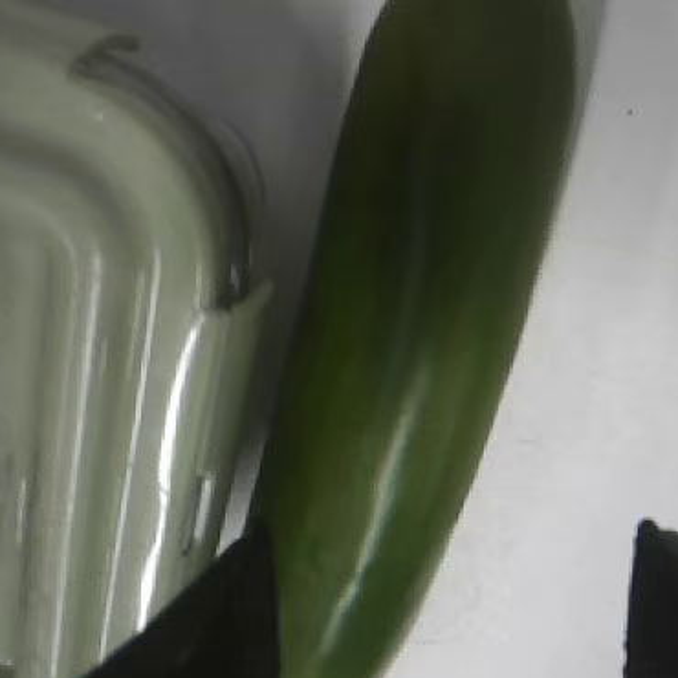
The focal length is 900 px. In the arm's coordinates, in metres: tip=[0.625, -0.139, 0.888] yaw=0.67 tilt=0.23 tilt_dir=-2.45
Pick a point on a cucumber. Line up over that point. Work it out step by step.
Cucumber: pixel (418, 365)
Spot straight below the gripper: (534, 359)
Offset right in the image ≈ -0.016 m
Offset up in the image ≈ 0.013 m
Image right, in the arm's axes = (cos(yaw), sin(yaw)) = (cos(0.67), sin(0.67)) = (0.784, 0.621)
Image up, in the arm's axes = (-sin(yaw), cos(yaw)) = (-0.621, 0.784)
Move = offset right · image right + offset up · image up = -0.016 · (0.784, 0.621) + 0.013 · (-0.621, 0.784) = (-0.021, 0.000) m
New position = tip + move = (0.625, -0.139) + (-0.021, 0.000) = (0.604, -0.139) m
Length of the move = √((-0.021)² + 0.000²) = 0.021 m
Lined up already (within 0.02 m)? 0.021 ≥ 0.02, so no
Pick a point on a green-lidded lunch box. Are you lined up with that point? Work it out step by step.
Green-lidded lunch box: pixel (32, 365)
Spot straight below the gripper: (534, 359)
Offset right in the image ≈ -0.079 m
Offset up in the image ≈ 0.015 m
Image right, in the arm's axes = (cos(yaw), sin(yaw)) = (cos(0.67), sin(0.67)) = (0.784, 0.621)
Image up, in the arm's axes = (-sin(yaw), cos(yaw)) = (-0.621, 0.784)
Move = offset right · image right + offset up · image up = -0.079 · (0.784, 0.621) + 0.015 · (-0.621, 0.784) = (-0.071, -0.037) m
New position = tip + move = (0.625, -0.139) + (-0.071, -0.037) = (0.554, -0.176) m
Length of the move = √((-0.071)² + (-0.037)²) = 0.080 m
Lined up (within 0.02 m)? 0.080 ≥ 0.02, so no
